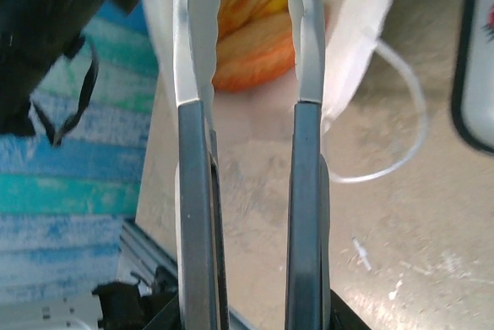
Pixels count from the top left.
Prompt: Still short of the strawberry-printed tray near [485, 96] after the jaws advance 9.5 centimetres straight ahead? (Y/N)
Response: Y

Prompt: Tell me how to nudge the arm so it's aiming right at the strawberry-printed tray near [485, 96]. A rough figure will do. Reply in plain English.
Response: The move is 17 centimetres to the right and 2 centimetres up.

